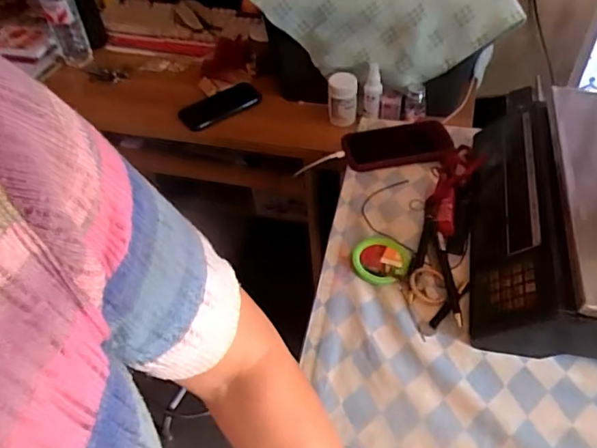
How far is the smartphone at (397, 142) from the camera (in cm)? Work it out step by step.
Opposite edges: (344, 153), (451, 138)
Physical size parallel to the image plane ≈ 16.0 cm
Size in the image = √((451 - 344)² + (153 - 138)²) = 108 px
Focal length ≈ 520 px
Depth = focal length × physical size / size in the image = 520 × 16.0 / 108 = 77.0 cm
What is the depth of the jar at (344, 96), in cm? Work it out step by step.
Opposite edges: (342, 71), (342, 127)
Physical size parallel to the image plane ≈ 10.6 cm
Size in the image = 127 - 71 = 56 px
Depth = focal length × physical size / size in the image = 520 × 10.6 / 56 = 98.4 cm
